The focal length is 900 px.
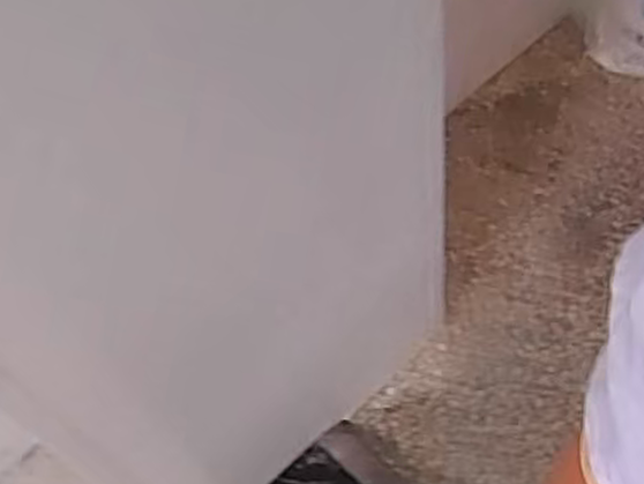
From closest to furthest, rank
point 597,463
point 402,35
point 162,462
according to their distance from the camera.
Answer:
point 597,463 → point 162,462 → point 402,35

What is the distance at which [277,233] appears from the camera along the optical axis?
4.822 ft

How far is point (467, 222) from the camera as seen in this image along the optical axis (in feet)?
4.989

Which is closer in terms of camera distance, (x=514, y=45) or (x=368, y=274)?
(x=368, y=274)

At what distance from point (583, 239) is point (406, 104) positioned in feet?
1.267

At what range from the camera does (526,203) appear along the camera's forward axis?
5.016 ft

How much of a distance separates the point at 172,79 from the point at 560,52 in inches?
28.67

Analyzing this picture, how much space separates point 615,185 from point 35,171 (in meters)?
0.944

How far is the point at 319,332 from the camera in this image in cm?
142.1

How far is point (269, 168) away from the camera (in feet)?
4.954

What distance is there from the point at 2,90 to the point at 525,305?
0.845 metres

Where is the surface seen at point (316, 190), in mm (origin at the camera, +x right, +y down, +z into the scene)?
(-6, -86, 1530)

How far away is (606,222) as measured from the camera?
149.4 centimetres

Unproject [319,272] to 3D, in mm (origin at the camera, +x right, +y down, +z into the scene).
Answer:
(-2, 49, 1442)

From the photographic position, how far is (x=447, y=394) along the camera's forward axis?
1.369 m

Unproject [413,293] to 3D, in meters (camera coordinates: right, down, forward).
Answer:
(0.150, 0.085, 1.446)

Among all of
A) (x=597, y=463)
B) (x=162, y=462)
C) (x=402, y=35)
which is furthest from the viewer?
(x=402, y=35)

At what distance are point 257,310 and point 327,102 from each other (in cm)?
37.7

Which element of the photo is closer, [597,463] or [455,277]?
[597,463]

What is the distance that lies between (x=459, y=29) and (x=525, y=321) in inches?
20.38

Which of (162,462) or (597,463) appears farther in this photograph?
(162,462)

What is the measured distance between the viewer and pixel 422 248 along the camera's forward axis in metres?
1.493

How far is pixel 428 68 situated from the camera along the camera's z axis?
1579mm
